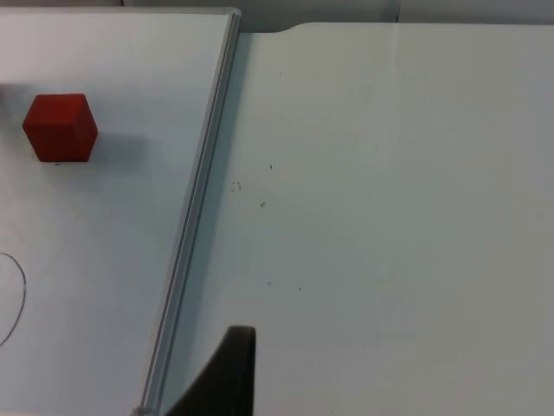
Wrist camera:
Operator: Can you tell if the point at (536,57) is closer to the camera than the point at (407,219)? Answer yes or no.
Robot: no
Operator: Depth of the point at (231,182) from the viewer? Tell me briefly.
Robot: The distance between the lens and the point at (231,182) is 53.6cm.
Operator: Along the viewing direction, how far away is the point at (448,330)? Tell me briefly.
Robot: The z-distance from the camera to the point at (448,330) is 41.9cm.
